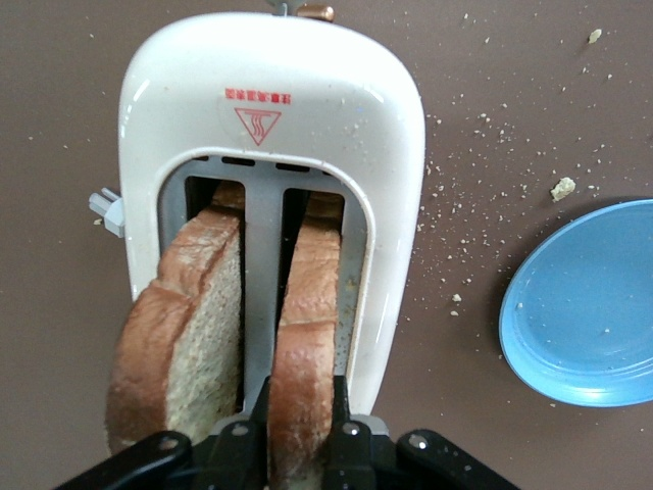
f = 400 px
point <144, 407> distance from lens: 0.11 metres
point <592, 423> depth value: 0.40 metres
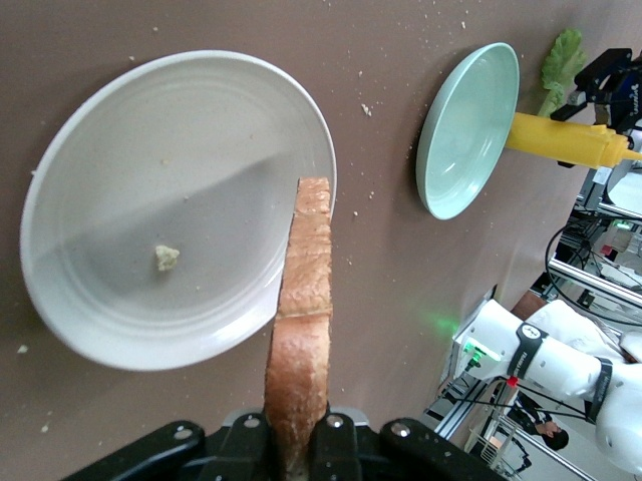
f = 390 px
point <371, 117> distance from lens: 0.34 metres
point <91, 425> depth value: 0.26 metres
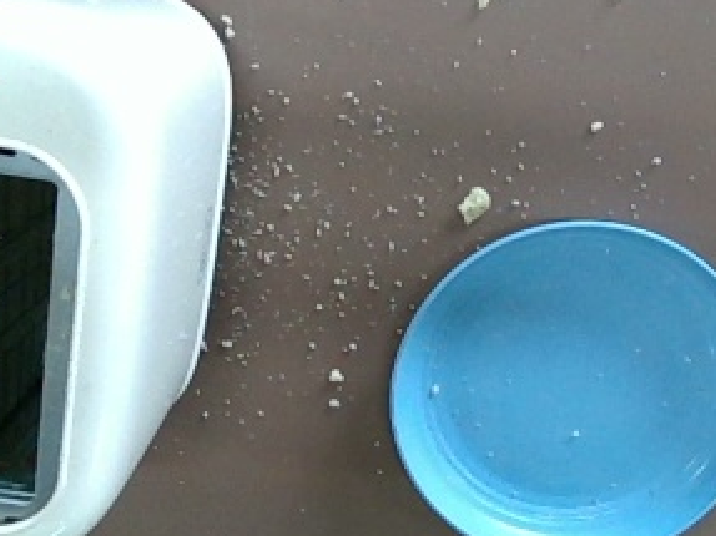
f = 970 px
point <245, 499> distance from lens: 0.56 metres
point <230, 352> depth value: 0.54 metres
